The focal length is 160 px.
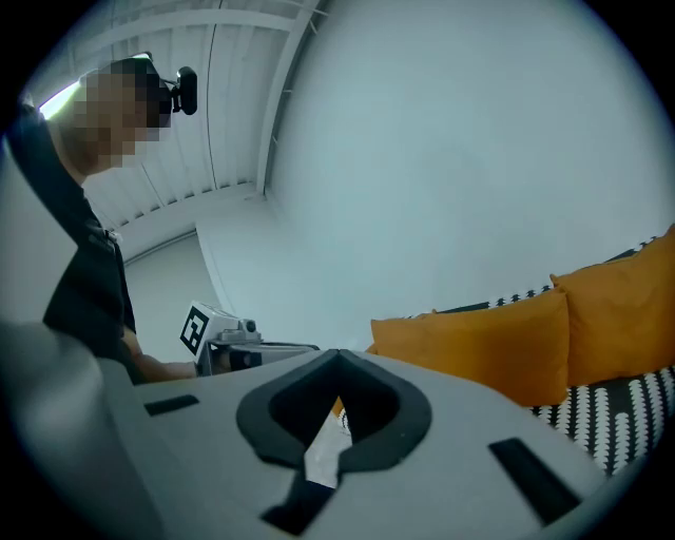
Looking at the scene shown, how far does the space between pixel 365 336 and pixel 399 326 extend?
22.56 inches

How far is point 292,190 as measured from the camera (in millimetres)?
1557

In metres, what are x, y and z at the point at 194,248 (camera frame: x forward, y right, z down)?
(1.555, -1.786, -0.271)

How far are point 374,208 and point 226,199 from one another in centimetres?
204.2

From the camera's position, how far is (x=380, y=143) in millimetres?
708

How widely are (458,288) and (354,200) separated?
787 mm

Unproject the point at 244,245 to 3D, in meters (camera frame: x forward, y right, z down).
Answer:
(1.714, -1.131, -0.298)

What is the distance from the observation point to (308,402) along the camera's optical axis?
0.234 feet

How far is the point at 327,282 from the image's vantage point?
5.134 feet

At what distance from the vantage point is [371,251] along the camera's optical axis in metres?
1.02

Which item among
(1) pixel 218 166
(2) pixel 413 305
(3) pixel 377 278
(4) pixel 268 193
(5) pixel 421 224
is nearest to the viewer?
(5) pixel 421 224

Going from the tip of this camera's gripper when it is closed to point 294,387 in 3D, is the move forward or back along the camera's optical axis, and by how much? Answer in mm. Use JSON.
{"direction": "back", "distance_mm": 43}

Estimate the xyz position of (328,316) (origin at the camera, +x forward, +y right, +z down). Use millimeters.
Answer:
(1748, -124, 525)

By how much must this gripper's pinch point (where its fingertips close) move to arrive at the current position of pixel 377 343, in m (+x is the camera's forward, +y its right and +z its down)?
(0.882, 0.255, 0.432)

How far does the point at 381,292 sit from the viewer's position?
1072 mm

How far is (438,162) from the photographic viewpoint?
0.54 metres

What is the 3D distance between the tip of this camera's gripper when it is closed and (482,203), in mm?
739

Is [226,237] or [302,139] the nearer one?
[302,139]

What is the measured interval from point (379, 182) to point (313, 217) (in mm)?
757

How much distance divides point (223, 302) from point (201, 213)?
119.3cm

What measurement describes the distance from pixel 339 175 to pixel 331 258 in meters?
0.68

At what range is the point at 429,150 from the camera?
540 millimetres

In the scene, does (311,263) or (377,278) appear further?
(311,263)

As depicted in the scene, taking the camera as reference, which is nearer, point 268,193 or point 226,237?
point 226,237

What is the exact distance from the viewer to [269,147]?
58.17 inches

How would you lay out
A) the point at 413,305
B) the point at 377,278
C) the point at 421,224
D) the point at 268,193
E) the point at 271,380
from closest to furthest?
the point at 271,380
the point at 421,224
the point at 413,305
the point at 377,278
the point at 268,193

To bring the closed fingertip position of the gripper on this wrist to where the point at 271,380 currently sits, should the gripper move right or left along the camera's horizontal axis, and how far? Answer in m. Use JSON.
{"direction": "left", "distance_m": 0.025}
